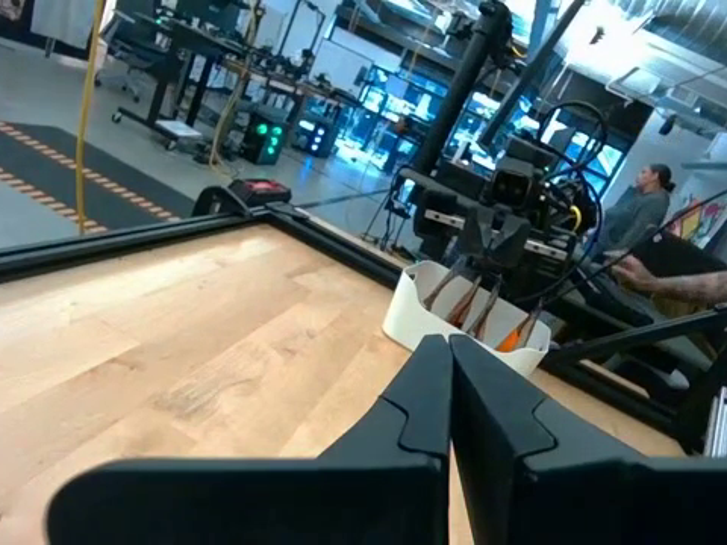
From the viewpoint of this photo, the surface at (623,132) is 4.8 metres away.
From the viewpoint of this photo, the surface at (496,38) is 1.1 metres away.
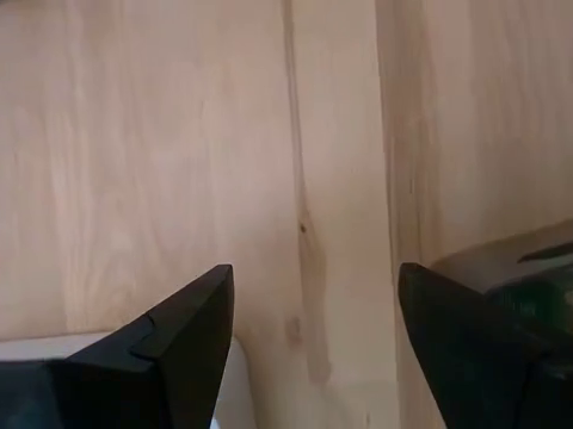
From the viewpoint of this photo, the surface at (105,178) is 0.2 metres away.
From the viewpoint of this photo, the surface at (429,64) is 0.2 metres away.
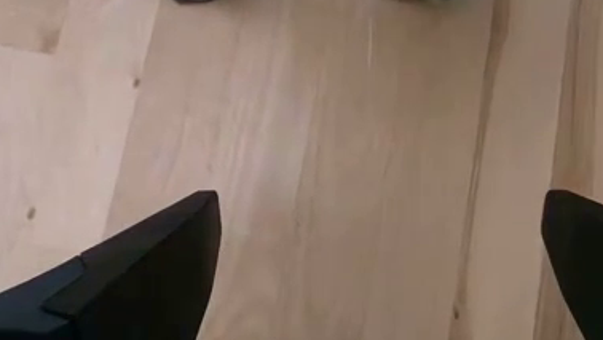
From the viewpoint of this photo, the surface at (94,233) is 0.3 metres away.
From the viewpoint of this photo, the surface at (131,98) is 0.3 metres away.
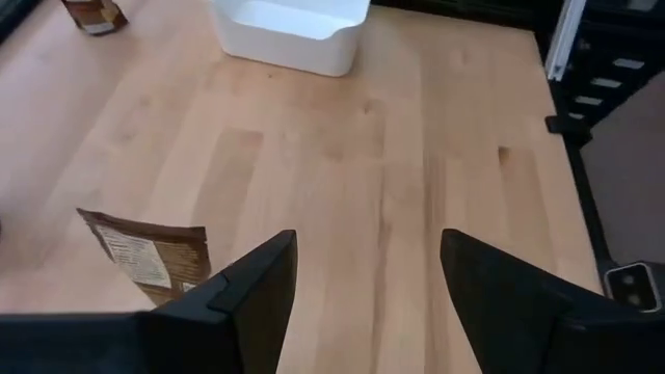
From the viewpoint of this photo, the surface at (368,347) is 0.3 metres away.
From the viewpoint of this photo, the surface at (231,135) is 0.4 metres away.
